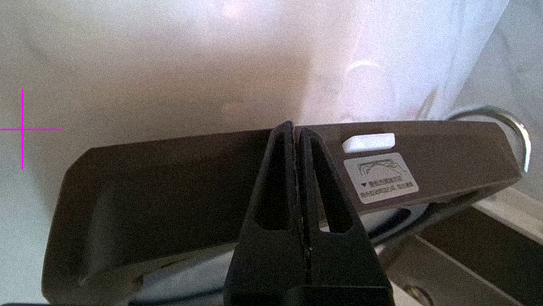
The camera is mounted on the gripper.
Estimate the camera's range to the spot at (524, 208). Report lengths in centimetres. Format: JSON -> {"estimate_cm": 83.9}
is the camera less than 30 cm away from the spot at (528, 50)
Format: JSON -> {"estimate": false}
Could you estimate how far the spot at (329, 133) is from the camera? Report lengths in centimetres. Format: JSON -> {"estimate_cm": 14.9}
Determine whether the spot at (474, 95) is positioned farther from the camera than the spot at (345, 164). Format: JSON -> {"estimate": true}
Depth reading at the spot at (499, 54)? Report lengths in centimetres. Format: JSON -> {"estimate_cm": 76.2}
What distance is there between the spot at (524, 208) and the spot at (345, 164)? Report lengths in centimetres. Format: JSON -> {"estimate_cm": 94.1}
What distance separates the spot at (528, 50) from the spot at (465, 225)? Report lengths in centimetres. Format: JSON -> {"estimate_cm": 44.7}
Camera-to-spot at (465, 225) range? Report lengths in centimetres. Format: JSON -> {"estimate_cm": 85.8}
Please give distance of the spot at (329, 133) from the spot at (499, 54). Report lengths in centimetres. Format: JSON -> {"estimate_cm": 83.1}
